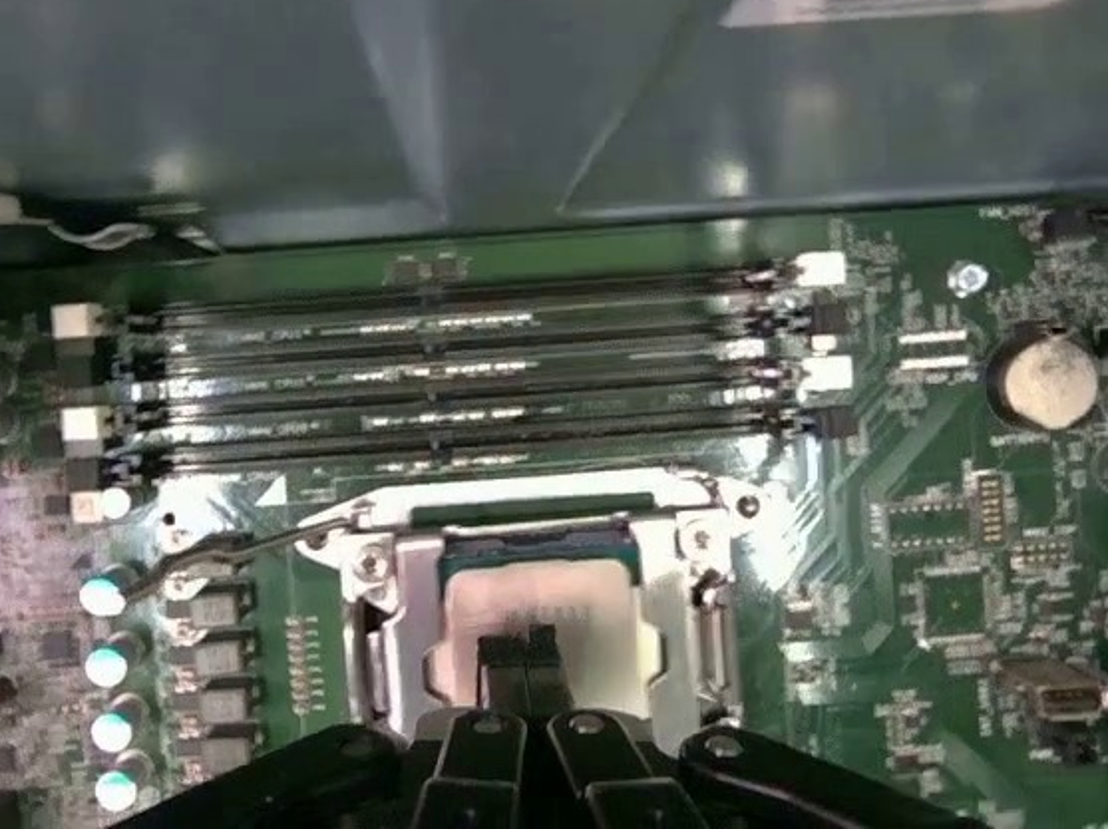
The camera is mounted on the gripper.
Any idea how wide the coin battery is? about 0.9in
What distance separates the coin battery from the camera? about 6.6in
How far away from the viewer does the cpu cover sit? about 6.6in
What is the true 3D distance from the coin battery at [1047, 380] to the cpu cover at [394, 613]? about 5.8in
